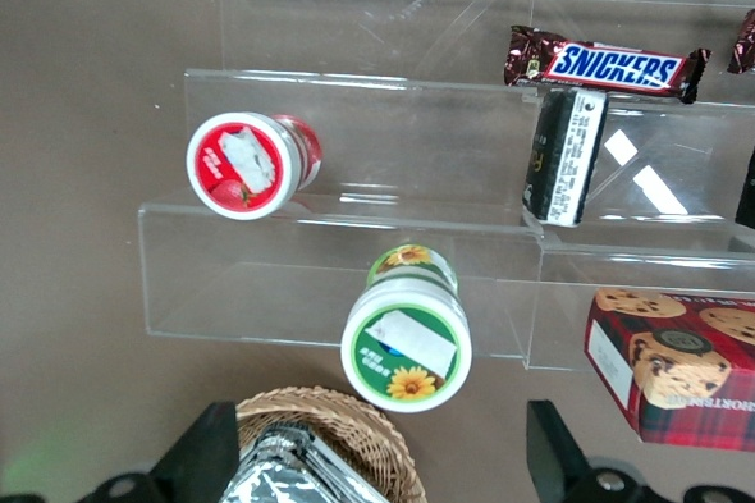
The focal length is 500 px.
the red-lidded canister seen at (245,165) above/below tool axis (wrist cam) (centimeters; count down as positive)	-7.6
the green gum seen at (407,338) in-plane fingertip correction (centimeters; positive means right and down)	[+0.6, -0.5]
the red-lidded canister seen at (245,165) depth estimate (centimeters)	24.9
L/R offset from the fingertips to the red-lidded canister seen at (245,165) (centimeters; use signs: + is right)	-7.7
the green gum seen at (407,338) depth from viewpoint (centimeters)	20.2
